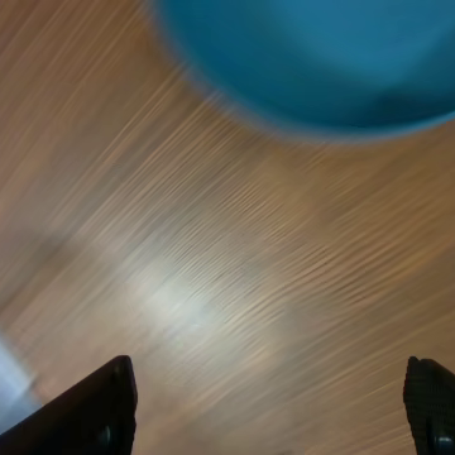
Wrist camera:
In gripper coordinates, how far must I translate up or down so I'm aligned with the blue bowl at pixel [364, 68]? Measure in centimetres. up by 5.8
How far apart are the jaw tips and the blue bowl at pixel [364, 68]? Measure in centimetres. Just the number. 16.4
